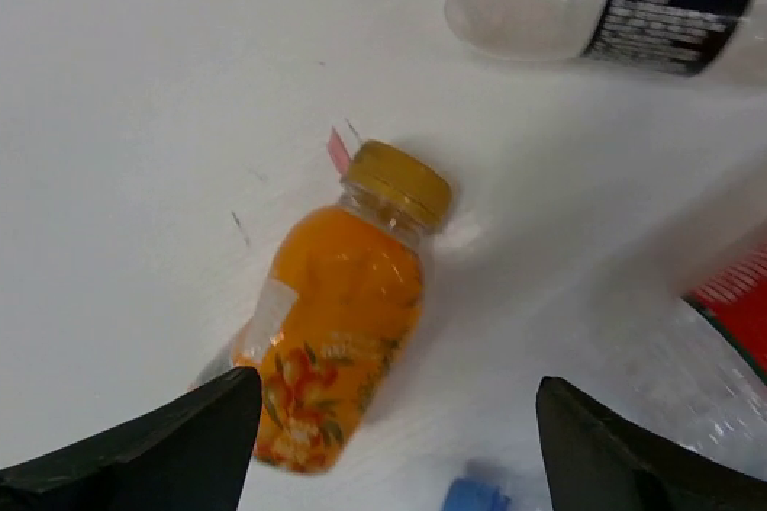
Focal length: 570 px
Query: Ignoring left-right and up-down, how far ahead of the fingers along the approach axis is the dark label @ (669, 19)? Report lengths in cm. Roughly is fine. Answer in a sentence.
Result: The approach depth from the fingertips to the dark label @ (669, 19) is about 9 centimetres.
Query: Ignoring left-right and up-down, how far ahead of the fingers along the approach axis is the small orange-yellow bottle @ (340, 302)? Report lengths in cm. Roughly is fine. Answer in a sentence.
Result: The approach depth from the fingertips to the small orange-yellow bottle @ (340, 302) is about 4 centimetres.
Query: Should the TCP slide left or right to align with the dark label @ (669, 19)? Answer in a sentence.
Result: Relative to the gripper, the dark label @ (669, 19) is on the right.
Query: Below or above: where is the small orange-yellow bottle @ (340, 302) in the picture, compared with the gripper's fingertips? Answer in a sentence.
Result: In the picture, the small orange-yellow bottle @ (340, 302) is above the gripper's fingertips.
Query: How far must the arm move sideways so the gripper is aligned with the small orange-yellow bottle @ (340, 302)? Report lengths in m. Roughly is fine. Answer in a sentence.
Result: The off-center distance of the small orange-yellow bottle @ (340, 302) from the gripper centerline is 0.02 metres left.
